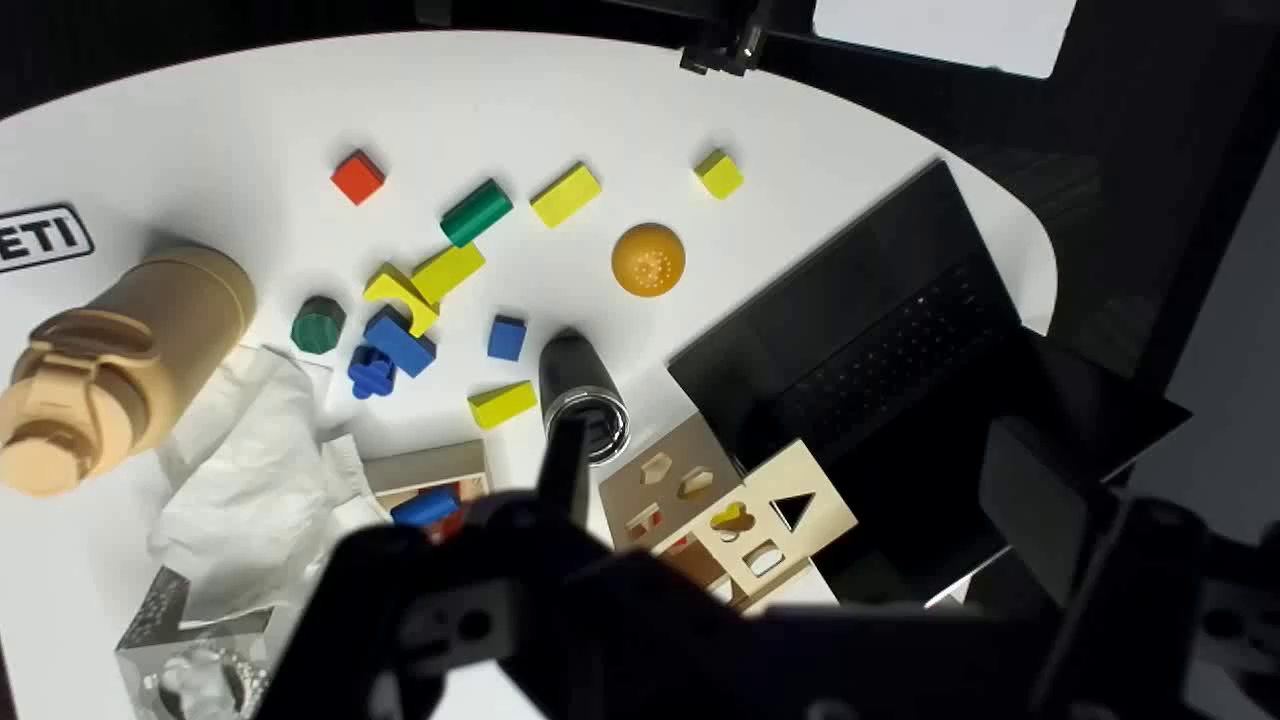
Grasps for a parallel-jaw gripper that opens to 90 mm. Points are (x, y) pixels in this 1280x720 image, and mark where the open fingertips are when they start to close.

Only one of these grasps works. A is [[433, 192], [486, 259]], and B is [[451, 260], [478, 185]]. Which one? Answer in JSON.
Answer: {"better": "A", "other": "slips"}

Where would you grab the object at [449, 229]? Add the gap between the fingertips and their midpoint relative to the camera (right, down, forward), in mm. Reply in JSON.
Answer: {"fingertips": [[459, 191], [495, 235]], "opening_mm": 49, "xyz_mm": [-148, -132, 645]}

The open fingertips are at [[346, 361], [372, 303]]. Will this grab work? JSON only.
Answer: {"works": false, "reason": "slips"}

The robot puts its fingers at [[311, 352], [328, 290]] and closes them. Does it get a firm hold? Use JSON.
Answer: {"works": true}

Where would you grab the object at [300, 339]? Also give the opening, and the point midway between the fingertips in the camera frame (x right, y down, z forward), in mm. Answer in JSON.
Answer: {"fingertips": [[316, 356], [330, 288]], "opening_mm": 68, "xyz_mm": [-286, -36, 652]}

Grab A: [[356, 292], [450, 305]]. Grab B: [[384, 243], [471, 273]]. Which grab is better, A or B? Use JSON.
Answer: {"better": "A", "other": "slips"}

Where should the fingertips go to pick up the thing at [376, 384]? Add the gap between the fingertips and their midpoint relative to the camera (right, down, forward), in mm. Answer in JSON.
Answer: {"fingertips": [[359, 315], [449, 343]], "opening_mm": 82, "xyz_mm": [-221, -31, 672]}

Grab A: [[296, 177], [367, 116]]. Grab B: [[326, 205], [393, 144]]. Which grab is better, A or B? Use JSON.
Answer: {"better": "B", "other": "misses"}

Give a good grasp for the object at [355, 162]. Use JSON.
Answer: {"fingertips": [[337, 195], [383, 155]]}

